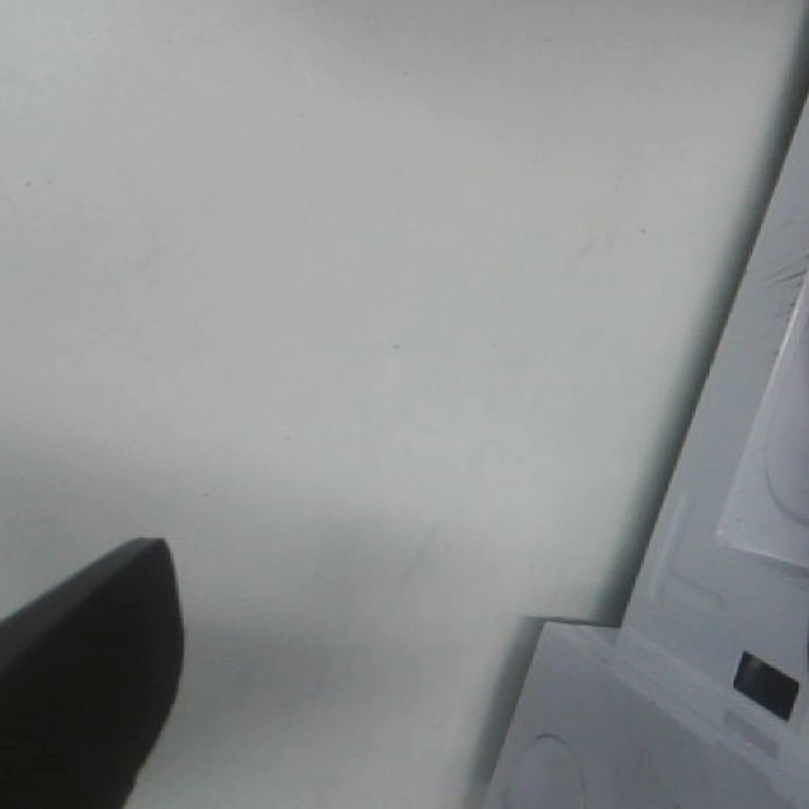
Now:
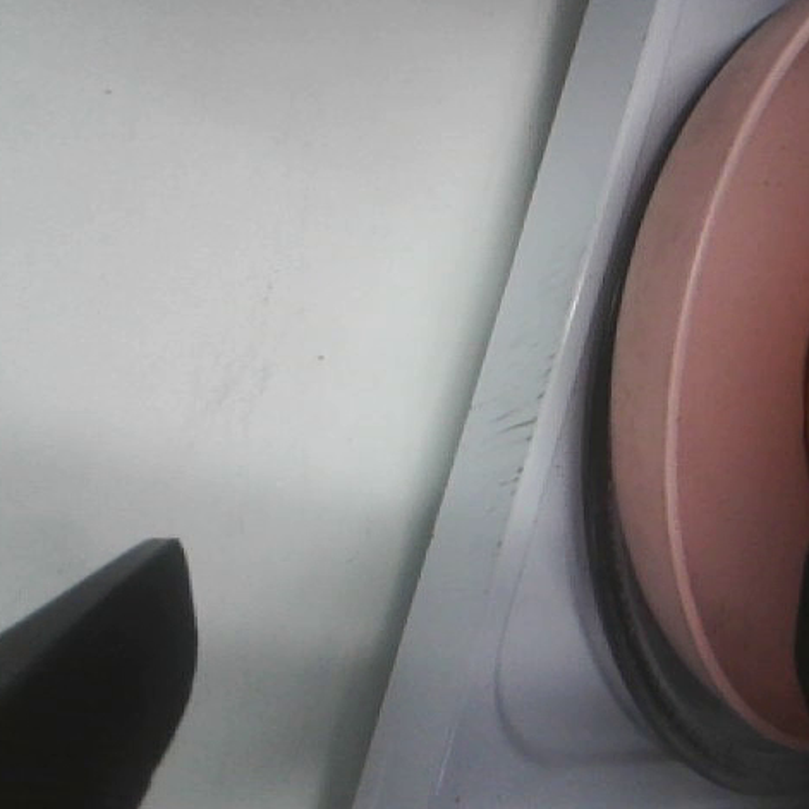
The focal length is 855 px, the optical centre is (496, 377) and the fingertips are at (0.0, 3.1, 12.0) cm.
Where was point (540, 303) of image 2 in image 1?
[808, 193]
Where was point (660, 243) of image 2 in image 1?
out of view
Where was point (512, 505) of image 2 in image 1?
[787, 327]
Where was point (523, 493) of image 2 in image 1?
[794, 321]
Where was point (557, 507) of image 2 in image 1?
out of view
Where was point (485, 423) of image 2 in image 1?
[760, 279]
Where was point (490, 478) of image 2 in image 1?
[767, 313]
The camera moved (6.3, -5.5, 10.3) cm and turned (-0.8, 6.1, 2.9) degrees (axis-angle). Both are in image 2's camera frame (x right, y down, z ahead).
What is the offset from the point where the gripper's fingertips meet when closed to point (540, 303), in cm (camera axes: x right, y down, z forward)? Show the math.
Match in image 1: (808, 193)
Lens distortion: small
With the camera's turn undone = (808, 193) rotated by (0.8, -6.1, -2.9) degrees = (700, 174)
Parallax in x = 700 - 540 = 160 px
Pixels from centre = 700 - 496 = 204 px
Depth = (focal length · move right - pixels from centre · move ahead) / parallax = (855 · 6.3 - 204 · 10.3) / 160 = (5386.5 - 2101.2) / 160 = 3285.3 / 160 = 20.5 cm
Right of the camera = (x - centre x) · depth / focal length = (540 - 496) · 20.5 / 855 = 1.1 cm
Down from the camera = (y - centre y) · depth / focal length = (303 - 377) · 20.5 / 855 = -1.8 cm
Offset = (right, down, depth) - fingertips = (1.1, -1.8, 20.5) - (0.0, 3.1, 12.0) = (1.1, -4.9, 8.5) cm
Would closing now pinch that exact spot? no
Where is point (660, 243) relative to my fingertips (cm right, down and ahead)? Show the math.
Match in image 1: out of view, so can't triangulate
Depth by eye ≈ 18.0 cm
Right of the camera = (x - centre x) · depth / focal length = (660 - 496) · 18.0 / 855 = 3.5 cm
Down from the camera = (y - centre y) · depth / focal length = (243 - 377) · 18.0 / 855 = -2.8 cm
Offset = (right, down, depth) - fingertips = (3.5, -2.8, 18.0) - (0.0, 3.1, 12.0) = (3.5, -5.9, 6.0) cm
Would closing now pinch that exact spot? no
